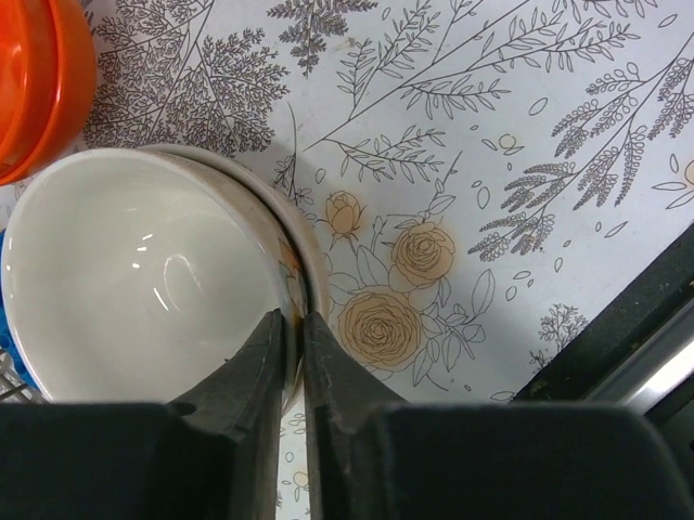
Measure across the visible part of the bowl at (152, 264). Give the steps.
Physical size ≈ 10.7 cm
Edge pixels: (2, 275), (303, 275)
Apparent size = 303 - 2 = 301 px
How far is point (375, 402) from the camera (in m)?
0.08
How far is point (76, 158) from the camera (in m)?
0.14
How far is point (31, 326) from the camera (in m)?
0.17
